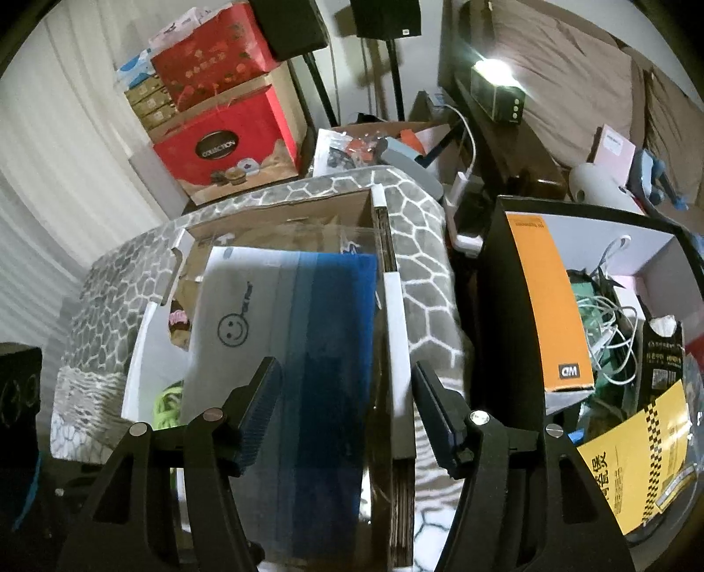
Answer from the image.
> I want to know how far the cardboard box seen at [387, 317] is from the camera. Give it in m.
0.126 m
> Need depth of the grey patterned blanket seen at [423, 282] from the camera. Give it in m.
0.203 m
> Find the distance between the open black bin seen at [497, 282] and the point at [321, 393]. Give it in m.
0.156 m
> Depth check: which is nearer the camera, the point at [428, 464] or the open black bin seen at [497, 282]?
The point at [428, 464]
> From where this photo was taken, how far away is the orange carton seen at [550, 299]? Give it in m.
0.129 m
